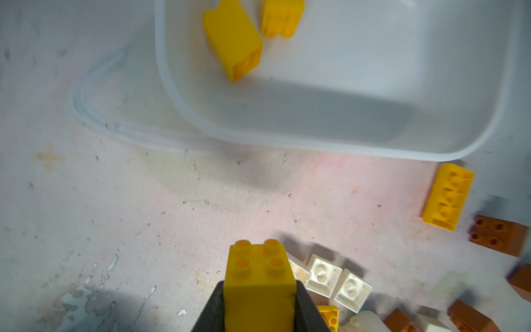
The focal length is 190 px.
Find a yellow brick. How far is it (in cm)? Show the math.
Pixel: (259, 285)
Endpoints: (223, 285), (296, 285)
Apparent span = 296 - 223 = 73 px
Actual span ≈ 3.0 cm
Distance = focal length * actual span / apparent span = 190 * 3.0 / 73 = 7.8 cm
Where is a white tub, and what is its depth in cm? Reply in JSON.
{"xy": [388, 77], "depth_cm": 18.9}
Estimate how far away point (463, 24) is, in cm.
15.9
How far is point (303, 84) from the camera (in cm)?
18.1
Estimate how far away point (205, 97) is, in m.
0.176
